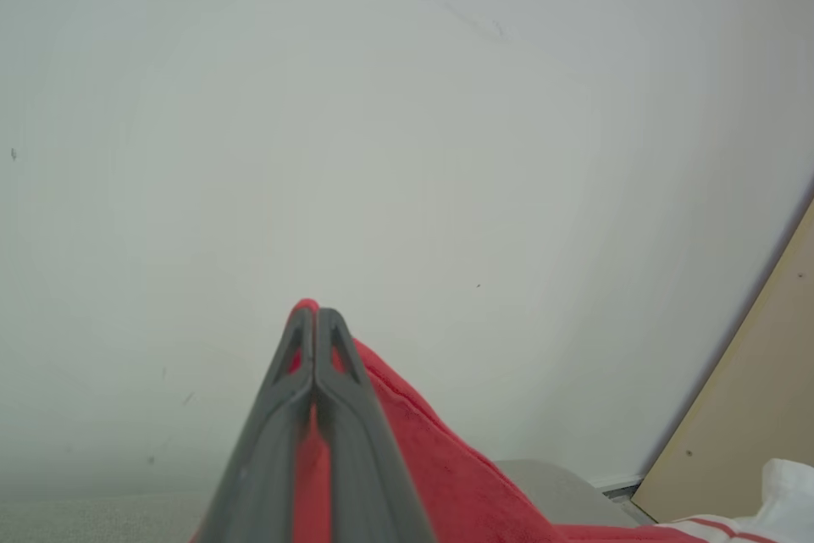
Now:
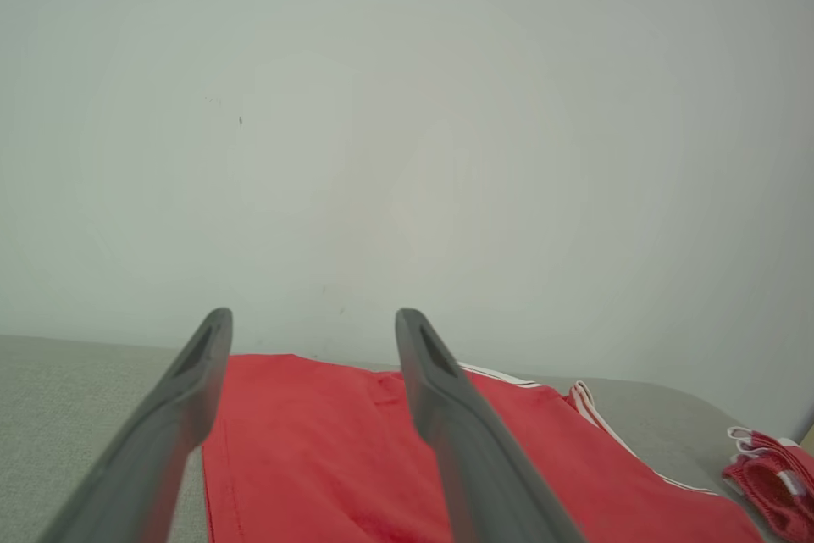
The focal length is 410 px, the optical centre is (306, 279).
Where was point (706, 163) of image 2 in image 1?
[613, 243]
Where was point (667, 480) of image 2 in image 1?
out of view
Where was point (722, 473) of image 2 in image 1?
out of view
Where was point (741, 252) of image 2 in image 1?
[636, 328]
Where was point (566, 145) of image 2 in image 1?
[481, 222]
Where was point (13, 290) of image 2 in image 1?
out of view
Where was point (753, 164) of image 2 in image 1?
[654, 244]
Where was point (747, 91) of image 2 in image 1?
[655, 173]
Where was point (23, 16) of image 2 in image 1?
out of view
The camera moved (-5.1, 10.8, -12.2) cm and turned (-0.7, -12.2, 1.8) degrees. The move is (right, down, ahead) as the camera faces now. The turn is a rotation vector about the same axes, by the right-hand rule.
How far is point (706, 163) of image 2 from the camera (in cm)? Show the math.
Match in image 1: (613, 243)
Lens distortion: too large to triangulate
Estimated depth ≈ 62.6 cm
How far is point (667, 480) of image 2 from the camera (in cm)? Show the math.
Match in image 1: out of view, so can't triangulate
Estimated depth ≈ 33.8 cm
